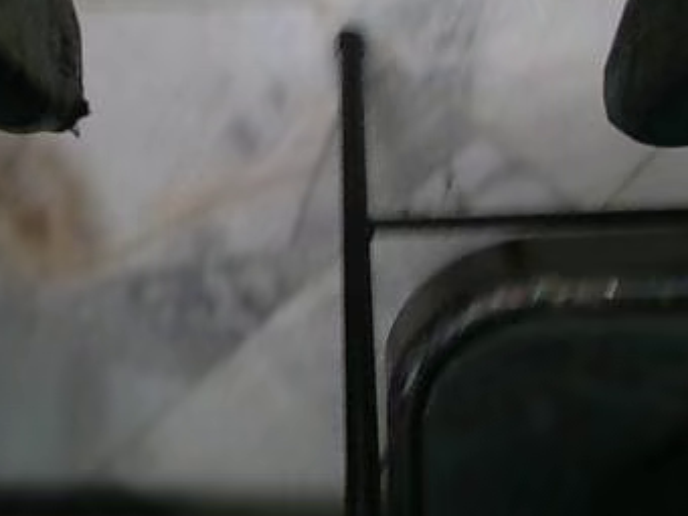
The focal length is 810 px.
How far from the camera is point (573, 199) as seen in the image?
70.9 centimetres

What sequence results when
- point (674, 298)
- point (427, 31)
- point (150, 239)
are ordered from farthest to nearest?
point (150, 239) > point (427, 31) > point (674, 298)

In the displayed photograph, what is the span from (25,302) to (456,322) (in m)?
0.640

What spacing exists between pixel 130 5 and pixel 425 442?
49.4cm

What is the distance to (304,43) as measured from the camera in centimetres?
66.4

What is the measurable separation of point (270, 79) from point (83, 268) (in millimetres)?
270

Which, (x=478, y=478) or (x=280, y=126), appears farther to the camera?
(x=280, y=126)

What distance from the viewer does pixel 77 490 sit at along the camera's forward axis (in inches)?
35.23

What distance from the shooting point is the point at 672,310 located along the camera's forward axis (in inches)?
10.86

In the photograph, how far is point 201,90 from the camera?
2.251ft

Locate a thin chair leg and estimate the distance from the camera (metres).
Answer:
(353, 302), 0.528 metres

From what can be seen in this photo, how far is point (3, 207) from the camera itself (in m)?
0.768

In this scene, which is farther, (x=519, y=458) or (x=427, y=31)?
(x=427, y=31)

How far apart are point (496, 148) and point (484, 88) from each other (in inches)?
2.14

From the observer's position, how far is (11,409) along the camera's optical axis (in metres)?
0.865

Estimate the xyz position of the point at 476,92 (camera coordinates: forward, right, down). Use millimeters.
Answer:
(674, 112, -140)

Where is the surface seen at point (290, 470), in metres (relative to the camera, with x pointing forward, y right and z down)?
(0.865, -0.055, 0.220)

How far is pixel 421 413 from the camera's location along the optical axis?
29.9 centimetres
